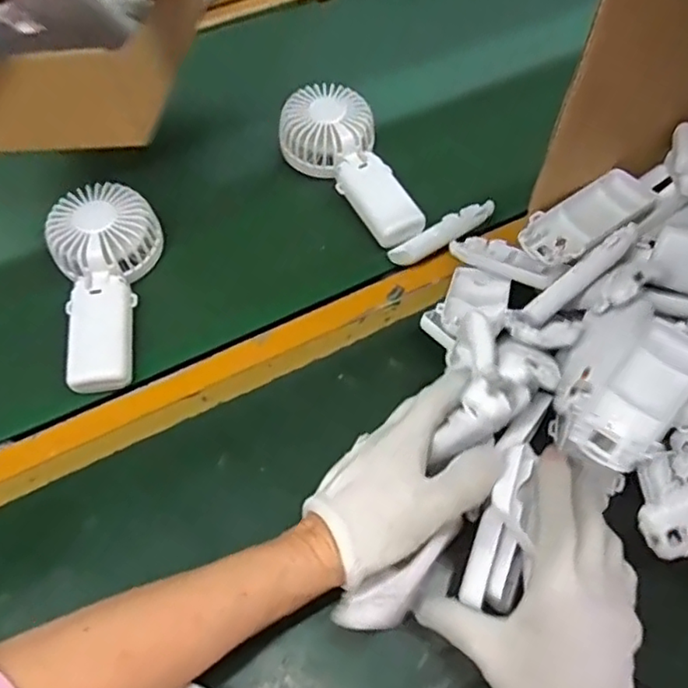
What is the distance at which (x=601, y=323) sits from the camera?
1.367 ft

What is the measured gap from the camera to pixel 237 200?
0.555 metres

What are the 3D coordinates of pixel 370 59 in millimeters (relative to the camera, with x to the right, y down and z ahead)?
(29, -304, 661)

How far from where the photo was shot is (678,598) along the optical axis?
38.3cm

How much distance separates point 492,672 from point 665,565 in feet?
0.475

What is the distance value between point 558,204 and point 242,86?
0.329 meters

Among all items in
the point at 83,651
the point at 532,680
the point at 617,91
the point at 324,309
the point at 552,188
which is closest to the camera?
the point at 83,651

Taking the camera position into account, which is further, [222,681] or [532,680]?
[222,681]

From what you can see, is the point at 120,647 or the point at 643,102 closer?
the point at 120,647

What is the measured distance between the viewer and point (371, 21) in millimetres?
697

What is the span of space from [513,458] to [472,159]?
403 millimetres

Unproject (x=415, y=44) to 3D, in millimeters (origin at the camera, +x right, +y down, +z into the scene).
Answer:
(78, -325, 673)

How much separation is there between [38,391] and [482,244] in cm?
37.2

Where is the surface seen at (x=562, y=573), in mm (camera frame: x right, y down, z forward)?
(117, 123, 324)

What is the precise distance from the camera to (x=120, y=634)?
11.22 inches

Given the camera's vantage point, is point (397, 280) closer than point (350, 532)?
No

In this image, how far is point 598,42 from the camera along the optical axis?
356mm

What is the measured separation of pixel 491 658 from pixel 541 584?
0.049m

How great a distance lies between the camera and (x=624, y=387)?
376 mm

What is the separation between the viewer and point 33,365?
18.72 inches

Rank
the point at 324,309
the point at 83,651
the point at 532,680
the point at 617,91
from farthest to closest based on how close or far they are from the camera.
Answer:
the point at 324,309
the point at 617,91
the point at 532,680
the point at 83,651

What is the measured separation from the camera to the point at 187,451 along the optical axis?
1.429 feet

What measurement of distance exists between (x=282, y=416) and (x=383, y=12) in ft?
1.663
